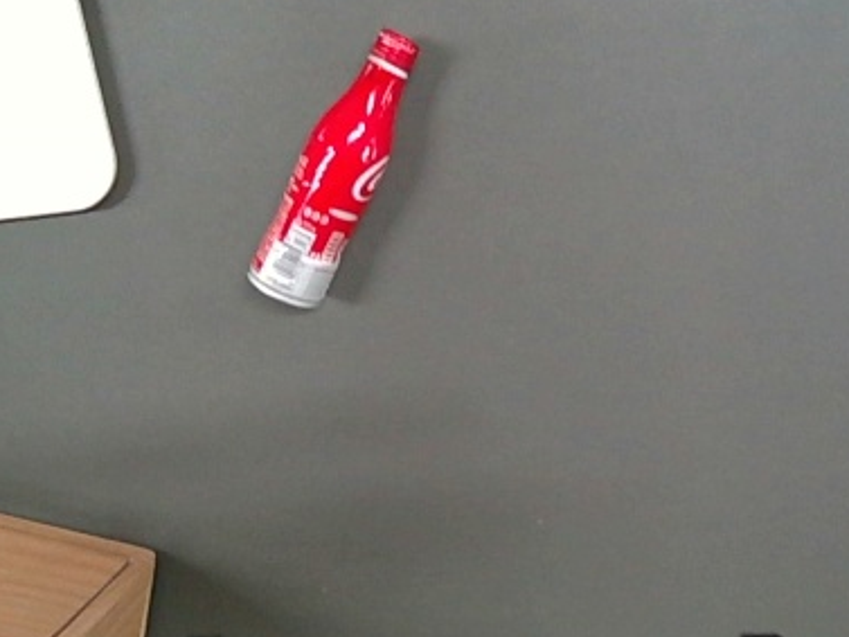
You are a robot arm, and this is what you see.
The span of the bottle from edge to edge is 2 inches.
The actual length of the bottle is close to 7 inches.
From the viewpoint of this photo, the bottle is 22 inches away.
